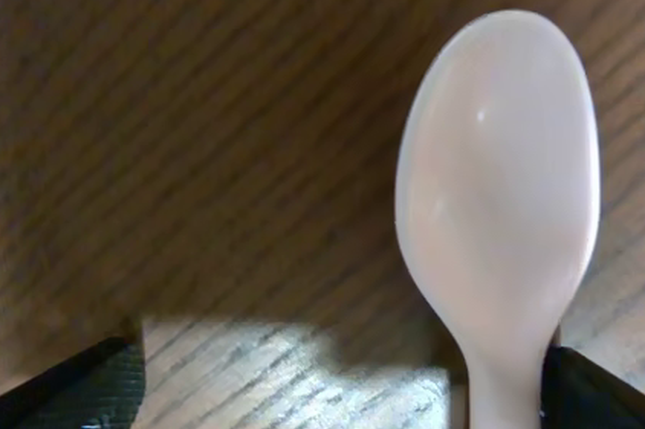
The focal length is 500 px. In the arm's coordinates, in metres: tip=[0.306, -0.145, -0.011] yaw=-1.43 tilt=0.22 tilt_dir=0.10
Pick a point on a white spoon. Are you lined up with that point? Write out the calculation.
White spoon: at (502, 219)
Spot straight below the gripper: (335, 380)
Error right in the picture ≈ 0.027 m
Error up in the picture ≈ 0.035 m
Picture right, in the arm's axes = (cos(yaw), sin(yaw)) = (cos(-1.43), sin(-1.43)) = (0.140, -0.990)
Picture up, in the arm's axes = (-sin(yaw), cos(yaw)) = (0.990, 0.140)
Move = error right × picture right + error up × picture up = 0.027 × (0.140, -0.990) + 0.035 × (0.990, 0.140) = (0.038, -0.022) m
Goal = tip + move = (0.306, -0.145) + (0.038, -0.022) = (0.344, -0.167) m
Length of the move = √(0.038² + (-0.022)²) = 0.044 m
Lined up (within 0.02 m)? 0.044 ≥ 0.02, so no
